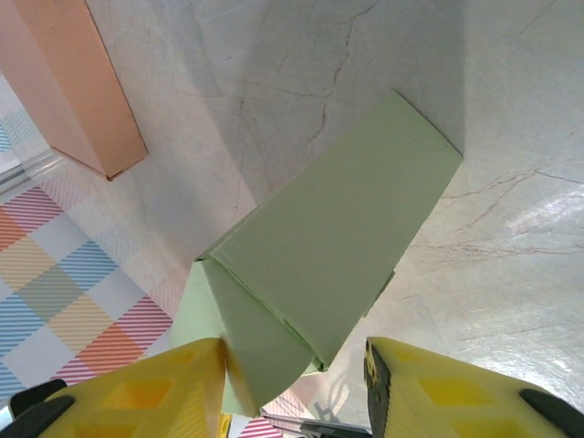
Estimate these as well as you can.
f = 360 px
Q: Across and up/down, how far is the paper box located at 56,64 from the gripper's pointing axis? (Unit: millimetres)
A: Go 155 mm left and 61 mm up.
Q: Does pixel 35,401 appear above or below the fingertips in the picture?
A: In the picture, pixel 35,401 is below the fingertips.
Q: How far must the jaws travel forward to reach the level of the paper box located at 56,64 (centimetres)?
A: 18.6 cm more.
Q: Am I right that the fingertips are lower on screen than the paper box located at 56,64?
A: Yes.
